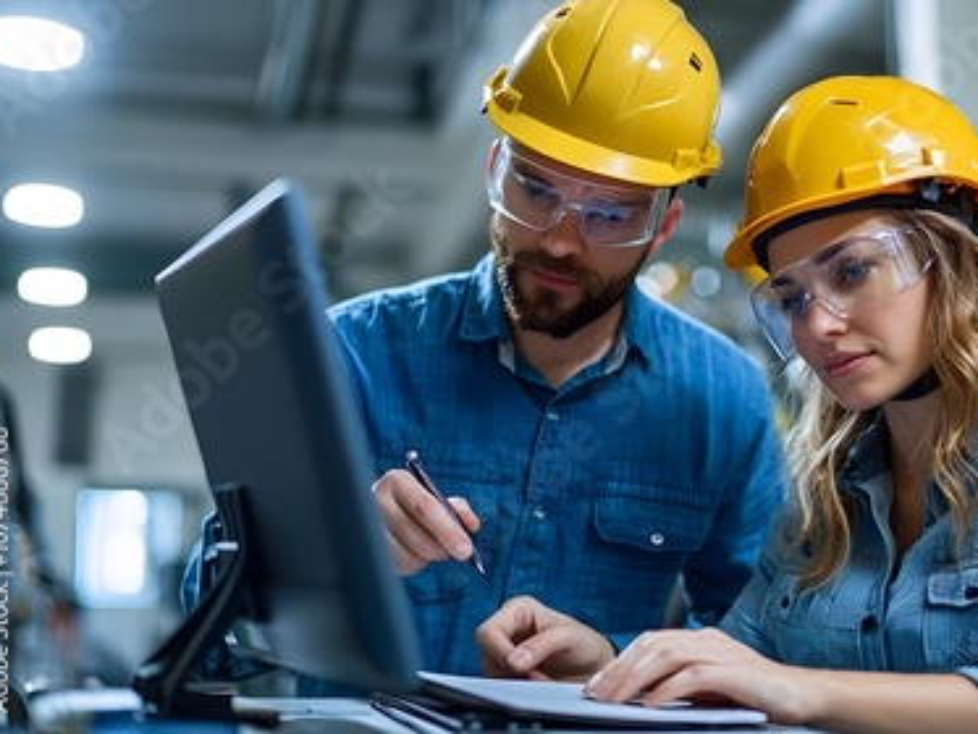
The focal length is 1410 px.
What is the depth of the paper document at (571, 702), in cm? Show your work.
Endpoints: (423, 686), (765, 723)
True size ~ 27.8 cm
Size in pixels = sqrt((765 - 423)**2 + (723 - 686)**2) = 344 px
Distance = focal length * true size / size in pixels = 1410 * 27.8 / 344 = 113.9 cm
